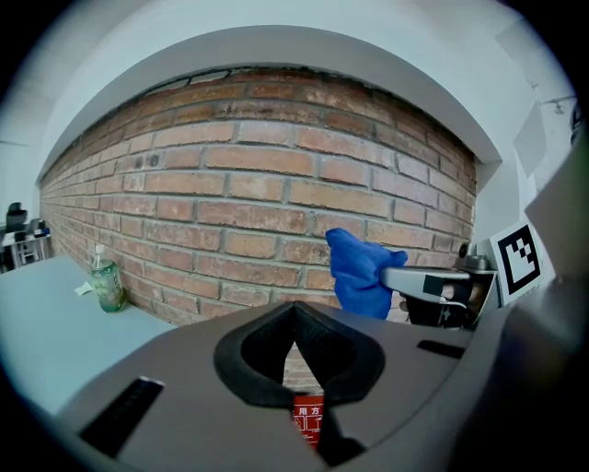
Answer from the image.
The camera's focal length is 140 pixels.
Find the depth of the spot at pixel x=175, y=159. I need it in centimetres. 24.3 cm
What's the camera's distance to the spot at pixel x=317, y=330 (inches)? 3.0 in
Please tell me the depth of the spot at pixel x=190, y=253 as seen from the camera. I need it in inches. 10.7 in
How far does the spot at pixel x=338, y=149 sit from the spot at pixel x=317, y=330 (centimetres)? 31.3 cm
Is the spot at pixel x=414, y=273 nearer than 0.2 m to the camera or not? yes
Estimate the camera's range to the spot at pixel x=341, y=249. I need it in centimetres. 18.1 cm
